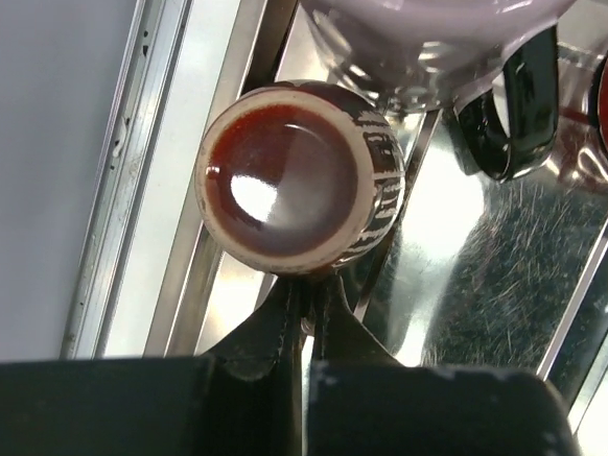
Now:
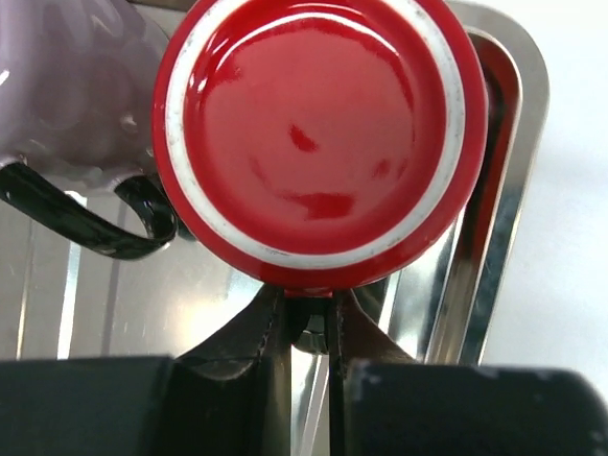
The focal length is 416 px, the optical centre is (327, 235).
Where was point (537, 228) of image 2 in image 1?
out of view
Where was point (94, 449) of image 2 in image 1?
on the gripper
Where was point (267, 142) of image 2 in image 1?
out of view
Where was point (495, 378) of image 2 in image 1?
on the gripper
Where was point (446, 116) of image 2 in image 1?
out of view
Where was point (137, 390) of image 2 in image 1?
on the gripper
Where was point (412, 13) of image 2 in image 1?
out of view
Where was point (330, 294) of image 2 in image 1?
on the gripper
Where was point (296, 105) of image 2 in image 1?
out of view
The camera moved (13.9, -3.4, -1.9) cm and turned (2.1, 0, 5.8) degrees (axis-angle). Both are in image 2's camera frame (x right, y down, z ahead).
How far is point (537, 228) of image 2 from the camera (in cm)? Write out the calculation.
Same point in image 1: out of view, so can't triangulate
Depth ~ 17.9 cm
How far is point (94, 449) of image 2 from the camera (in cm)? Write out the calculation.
Same point in image 1: it moves with the camera, so can't triangulate
Depth ~ 3.1 cm
